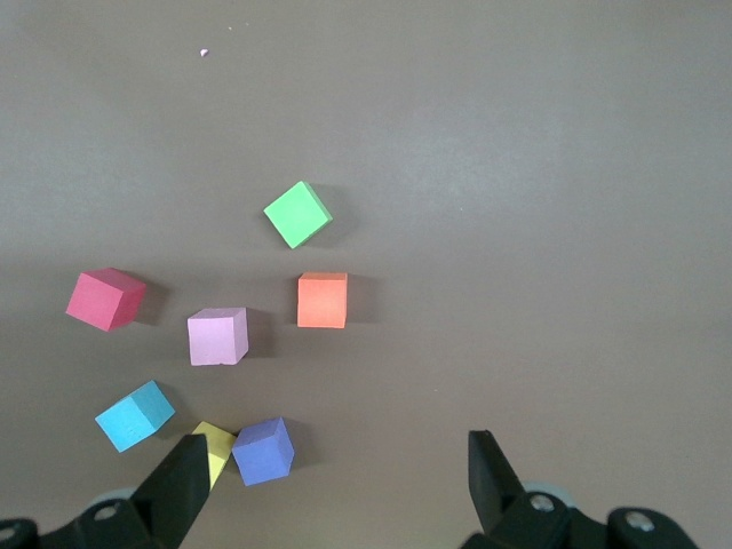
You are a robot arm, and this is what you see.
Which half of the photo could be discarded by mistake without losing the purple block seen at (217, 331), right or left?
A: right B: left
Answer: A
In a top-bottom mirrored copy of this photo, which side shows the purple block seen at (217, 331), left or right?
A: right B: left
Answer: B
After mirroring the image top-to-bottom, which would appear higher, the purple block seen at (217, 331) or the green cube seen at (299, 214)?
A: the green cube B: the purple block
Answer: B
